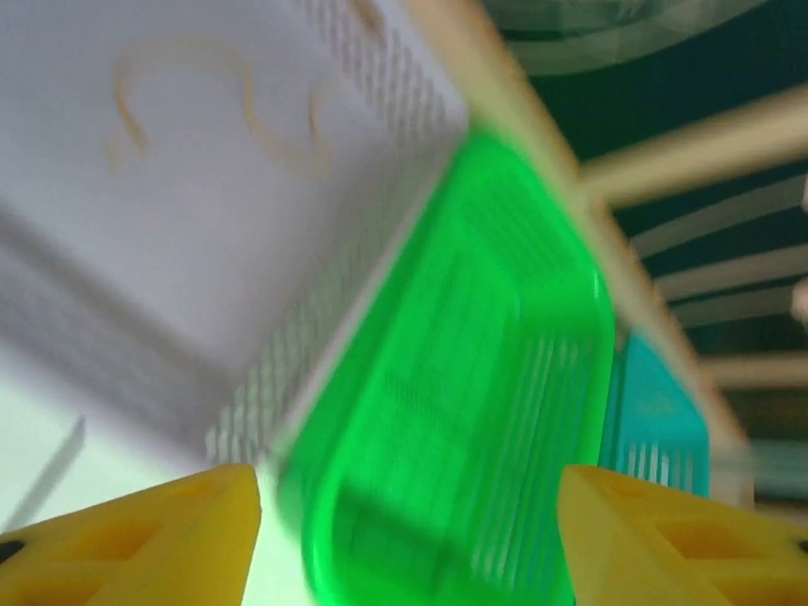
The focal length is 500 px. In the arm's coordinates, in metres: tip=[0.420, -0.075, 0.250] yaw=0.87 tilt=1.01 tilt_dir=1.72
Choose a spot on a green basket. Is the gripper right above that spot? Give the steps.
Green basket: pixel (463, 394)
Spot straight below the gripper: (70, 445)
Gap right in the picture ≈ 0.317 m
Gap up in the picture ≈ 0.038 m
Picture right, in the arm's axes = (cos(yaw), sin(yaw)) = (cos(0.87), sin(0.87)) = (0.645, 0.764)
Picture up, in the arm's axes = (-sin(yaw), cos(yaw)) = (-0.764, 0.645)
Move = gap right · picture right + gap up · picture up = 0.317 · (0.645, 0.764) + 0.038 · (-0.764, 0.645) = (0.175, 0.267) m
Goal = tip + move = (0.420, -0.075) + (0.175, 0.267) = (0.595, 0.192) m
Distance to move = √(0.175² + 0.267²) = 0.319 m
Lined up (within 0.02 m)? 0.319 ≥ 0.02, so no
